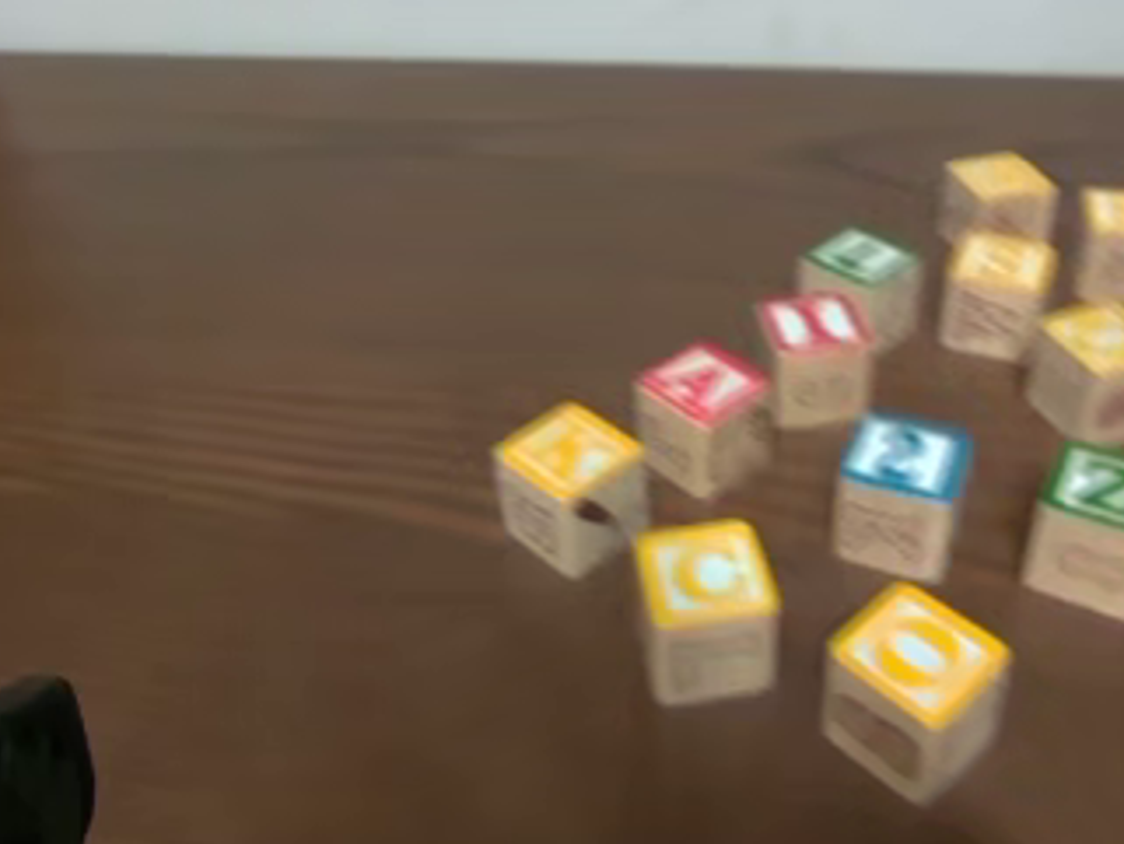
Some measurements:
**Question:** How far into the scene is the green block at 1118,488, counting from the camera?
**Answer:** 29.0 cm

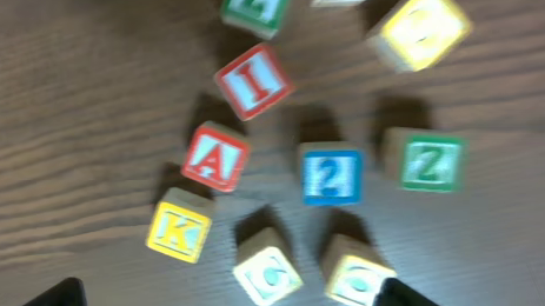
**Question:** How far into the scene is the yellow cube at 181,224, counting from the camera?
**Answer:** 21.6 cm

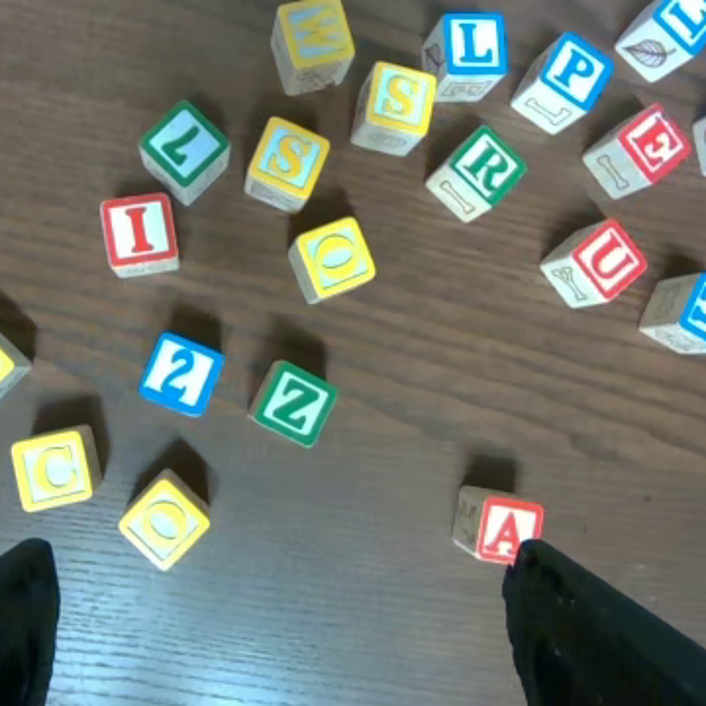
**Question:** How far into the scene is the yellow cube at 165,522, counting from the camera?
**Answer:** 27.5 cm

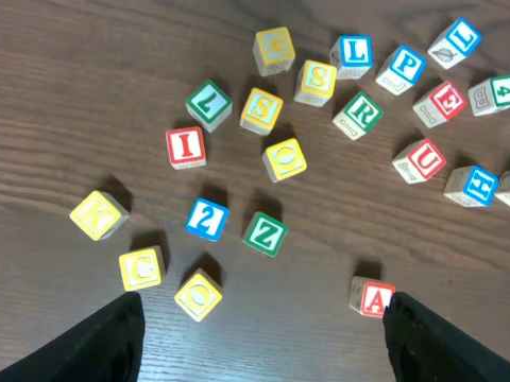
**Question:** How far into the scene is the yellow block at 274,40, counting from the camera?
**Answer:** 31.0 cm

